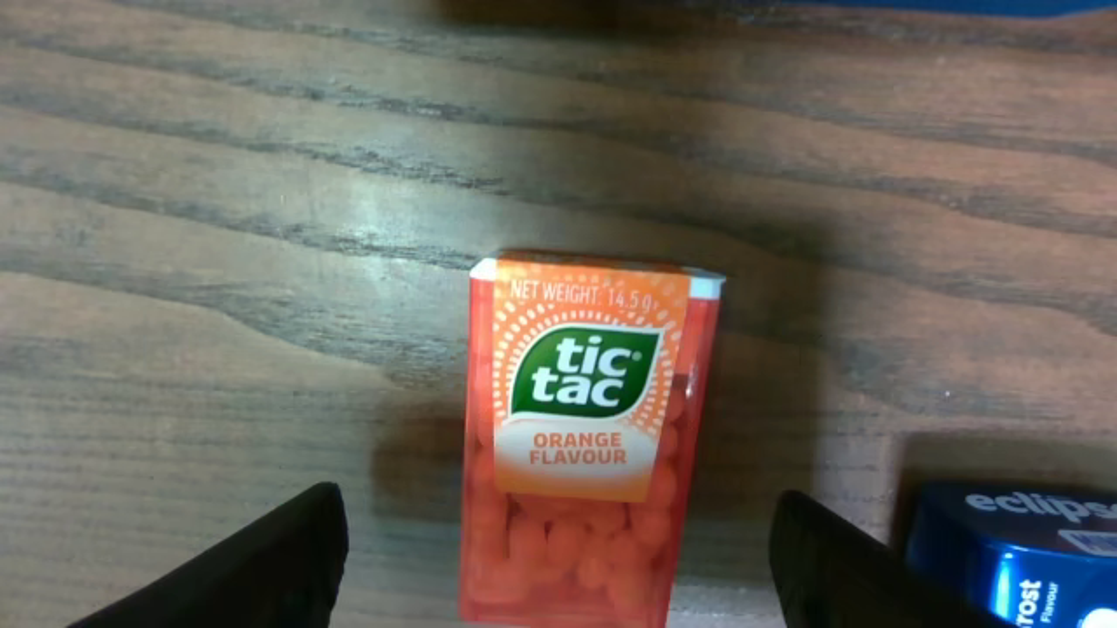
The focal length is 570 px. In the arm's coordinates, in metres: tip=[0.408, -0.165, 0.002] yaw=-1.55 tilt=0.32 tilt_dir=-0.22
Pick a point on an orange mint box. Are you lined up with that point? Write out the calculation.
Orange mint box: pixel (585, 384)
Spot straight below the gripper: (547, 524)
Offset right in the image ≈ 0.006 m
Offset up in the image ≈ 0.026 m
Image right, in the arm's axes = (cos(yaw), sin(yaw)) = (cos(-1.55), sin(-1.55)) = (0.021, -1.000)
Image up, in the arm's axes = (-sin(yaw), cos(yaw)) = (1.000, 0.021)
Move = offset right · image right + offset up · image up = 0.006 · (0.021, -1.000) + 0.026 · (1.000, 0.021) = (0.026, -0.005) m
Target = tip + move = (0.408, -0.165) + (0.026, -0.005) = (0.434, -0.170) m
Length of the move = √(0.026² + (-0.005)²) = 0.026 m
Lined up (within 0.02 m)? 0.026 ≥ 0.02, so no
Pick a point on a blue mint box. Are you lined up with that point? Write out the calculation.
Blue mint box: pixel (1023, 541)
Spot straight below the gripper: (547, 524)
Offset right in the image ≈ 0.072 m
Offset up in the image ≈ 0.003 m
Image right, in the arm's axes = (cos(yaw), sin(yaw)) = (cos(-1.55), sin(-1.55)) = (0.021, -1.000)
Image up, in the arm's axes = (-sin(yaw), cos(yaw)) = (1.000, 0.021)
Move = offset right · image right + offset up · image up = 0.072 · (0.021, -1.000) + 0.003 · (1.000, 0.021) = (0.005, -0.072) m
Target = tip + move = (0.408, -0.165) + (0.005, -0.072) = (0.413, -0.237) m
Length of the move = √(0.005² + (-0.072)²) = 0.072 m
Lined up (within 0.02 m)? 0.072 ≥ 0.02, so no
